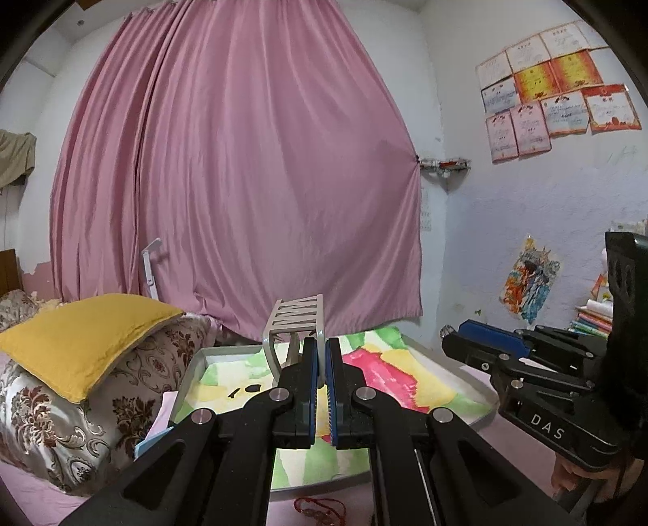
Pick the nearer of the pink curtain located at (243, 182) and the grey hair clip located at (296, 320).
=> Going with the grey hair clip.
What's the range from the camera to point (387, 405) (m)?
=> It's roughly 0.071 meters from the lens.
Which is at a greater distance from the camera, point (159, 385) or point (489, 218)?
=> Point (489, 218), by depth.
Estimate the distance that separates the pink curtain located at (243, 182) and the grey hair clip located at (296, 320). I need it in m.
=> Roughly 1.202 meters in a straight line.
